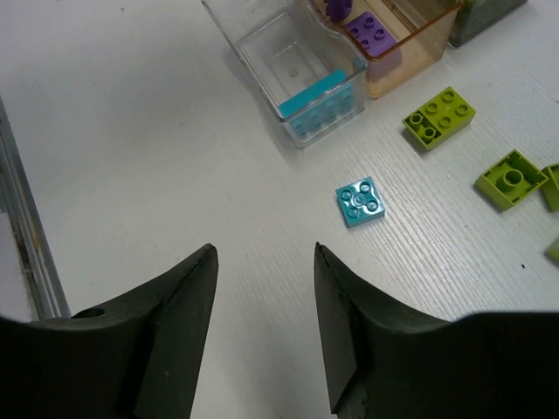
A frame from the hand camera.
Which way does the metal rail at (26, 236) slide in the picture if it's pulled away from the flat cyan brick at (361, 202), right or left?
left
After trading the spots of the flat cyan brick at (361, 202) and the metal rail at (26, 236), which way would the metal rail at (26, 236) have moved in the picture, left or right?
right
